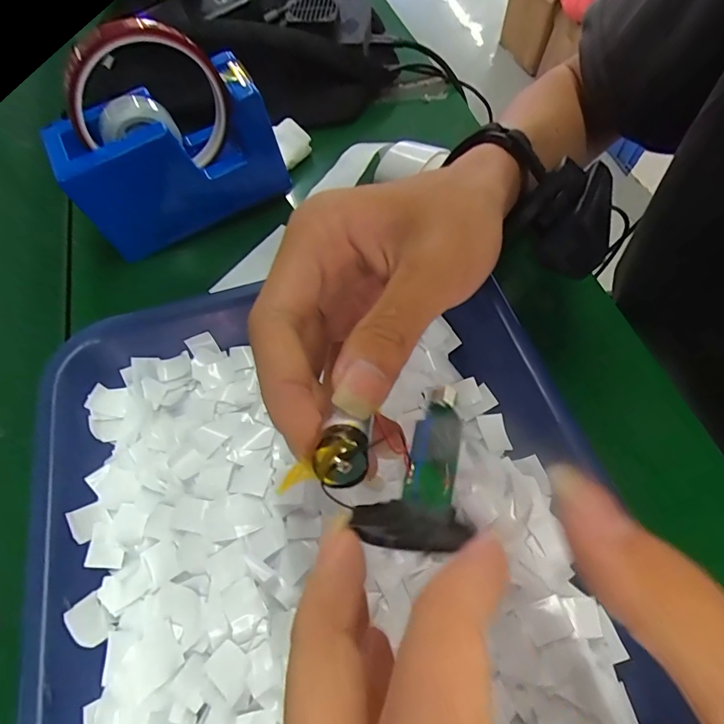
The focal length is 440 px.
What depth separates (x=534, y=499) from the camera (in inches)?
8.27

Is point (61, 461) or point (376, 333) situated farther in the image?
point (61, 461)

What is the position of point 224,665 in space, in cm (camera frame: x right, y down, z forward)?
(-5.5, 12.2, 17.5)

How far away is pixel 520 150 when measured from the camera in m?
0.211

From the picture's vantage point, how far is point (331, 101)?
0.377 m

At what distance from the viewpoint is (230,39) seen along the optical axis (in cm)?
35.2

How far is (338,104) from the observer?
1.244ft

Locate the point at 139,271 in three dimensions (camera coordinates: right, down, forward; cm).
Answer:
(-18.2, -7.4, 35.8)

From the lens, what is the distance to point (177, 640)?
0.184 metres

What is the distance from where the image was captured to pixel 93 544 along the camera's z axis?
20.2cm

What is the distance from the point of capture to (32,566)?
0.200 m

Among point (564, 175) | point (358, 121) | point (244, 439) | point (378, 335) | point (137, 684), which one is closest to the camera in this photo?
point (378, 335)

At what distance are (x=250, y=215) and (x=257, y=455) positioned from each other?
0.196 m

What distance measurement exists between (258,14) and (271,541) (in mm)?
436

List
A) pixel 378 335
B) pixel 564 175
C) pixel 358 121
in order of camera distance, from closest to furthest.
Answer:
1. pixel 378 335
2. pixel 564 175
3. pixel 358 121

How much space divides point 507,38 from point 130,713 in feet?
7.928

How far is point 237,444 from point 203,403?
0.034 m

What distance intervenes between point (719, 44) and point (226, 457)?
32.7cm

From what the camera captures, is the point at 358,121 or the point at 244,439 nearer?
the point at 244,439

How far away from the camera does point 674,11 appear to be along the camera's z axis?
22.2cm

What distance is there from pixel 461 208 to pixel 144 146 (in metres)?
0.200

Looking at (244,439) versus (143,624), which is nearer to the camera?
(143,624)

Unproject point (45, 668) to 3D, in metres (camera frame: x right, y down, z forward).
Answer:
(-0.120, 0.116, 0.165)
